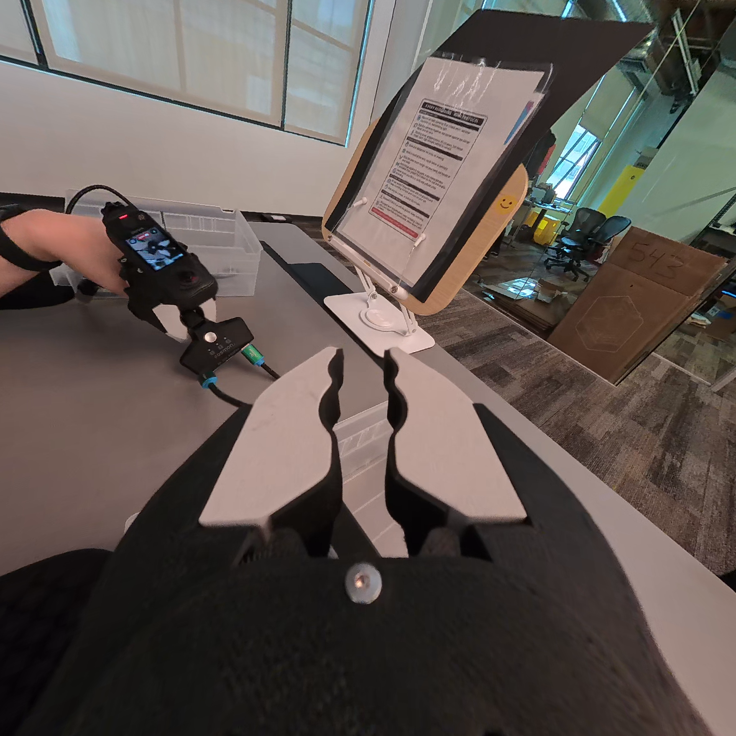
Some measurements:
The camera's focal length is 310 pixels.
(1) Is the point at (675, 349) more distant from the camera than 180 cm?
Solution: Yes
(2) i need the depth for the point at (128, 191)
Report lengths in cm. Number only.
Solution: 237
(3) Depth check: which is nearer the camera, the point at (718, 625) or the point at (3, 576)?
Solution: point at (3, 576)
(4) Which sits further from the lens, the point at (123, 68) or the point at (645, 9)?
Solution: point at (645, 9)
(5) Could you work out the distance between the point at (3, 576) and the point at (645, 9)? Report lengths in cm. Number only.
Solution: 633
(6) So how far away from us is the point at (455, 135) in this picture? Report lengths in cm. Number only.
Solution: 44
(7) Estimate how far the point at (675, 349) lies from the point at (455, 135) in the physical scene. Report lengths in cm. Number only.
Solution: 441
